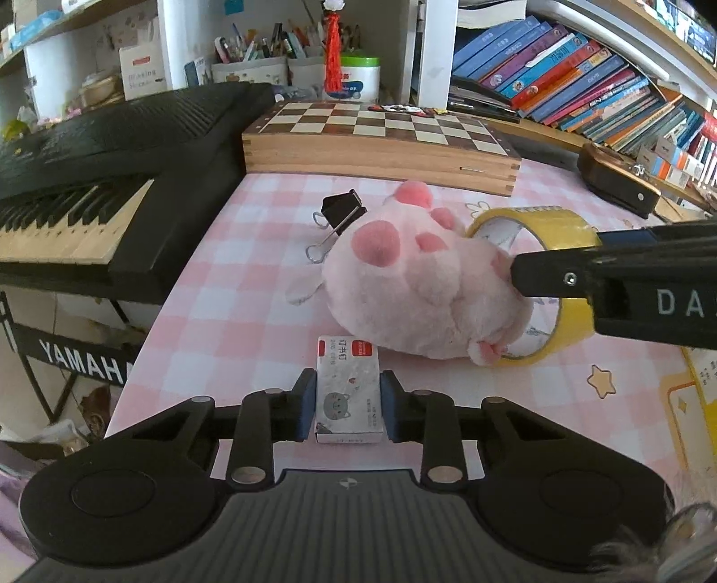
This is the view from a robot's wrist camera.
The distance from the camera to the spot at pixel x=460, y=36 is 372 mm.
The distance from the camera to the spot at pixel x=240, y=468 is 62 mm.
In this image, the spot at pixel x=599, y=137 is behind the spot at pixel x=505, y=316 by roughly 304 mm.
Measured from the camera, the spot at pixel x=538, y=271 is 109 mm away.
